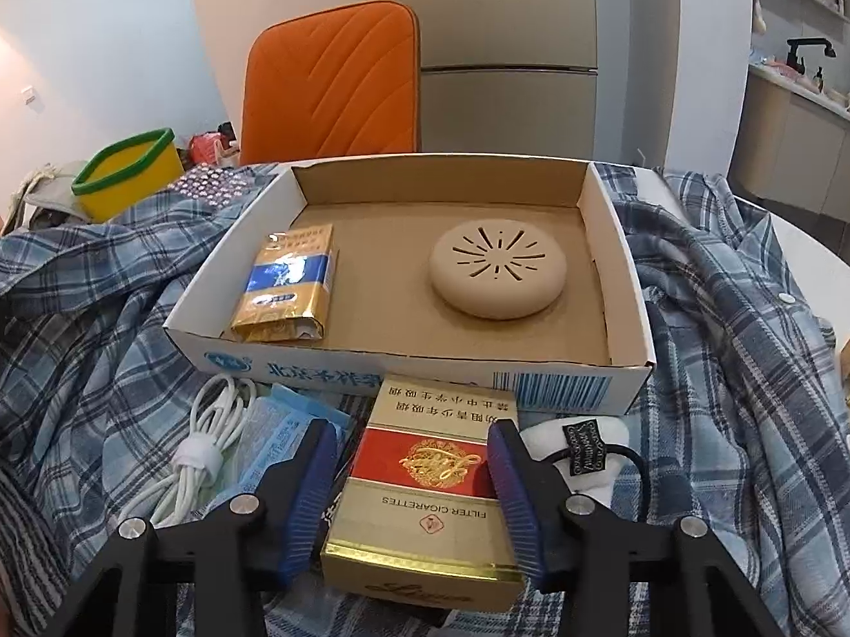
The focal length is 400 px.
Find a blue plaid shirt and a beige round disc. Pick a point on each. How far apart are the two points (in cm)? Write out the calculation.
Blue plaid shirt: at (90, 330), depth ≈ 23.6 cm
Beige round disc: at (496, 272), depth ≈ 21.7 cm
Offset across the image ≈ 30.2 cm
Depth offset = 23.6 - 21.7 = 1.9 cm
Total distance = sqrt(offset across the image^2 + depth offset^2) = sqrt(30.2^2 + 1.9^2) = 30.3 cm
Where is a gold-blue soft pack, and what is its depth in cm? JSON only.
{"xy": [290, 285], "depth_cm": 22.5}
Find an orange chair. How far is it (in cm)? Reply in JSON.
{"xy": [335, 79], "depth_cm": 42.5}
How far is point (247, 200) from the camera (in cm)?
35.8
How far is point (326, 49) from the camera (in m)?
0.411
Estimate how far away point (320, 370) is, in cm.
17.8
